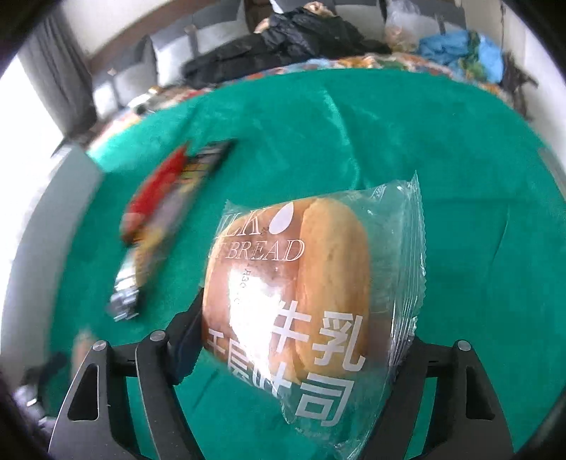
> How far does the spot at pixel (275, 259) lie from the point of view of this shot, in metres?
0.08 metres
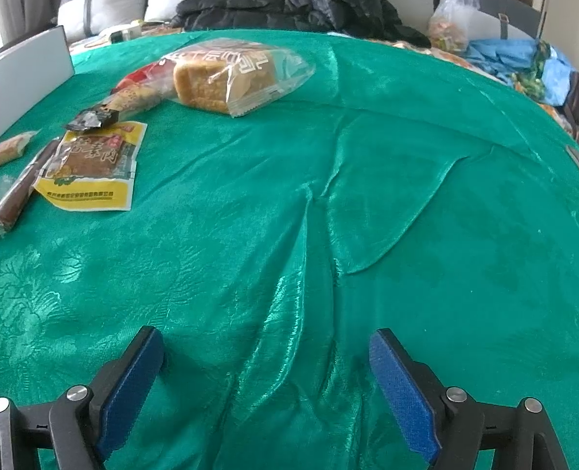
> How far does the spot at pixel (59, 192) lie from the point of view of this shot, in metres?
0.15 metres
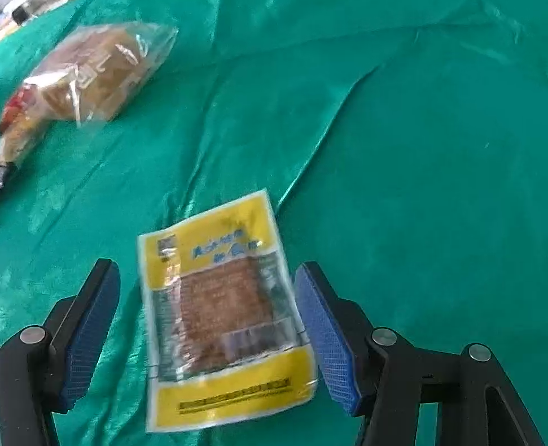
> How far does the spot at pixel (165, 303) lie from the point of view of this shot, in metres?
0.16 metres
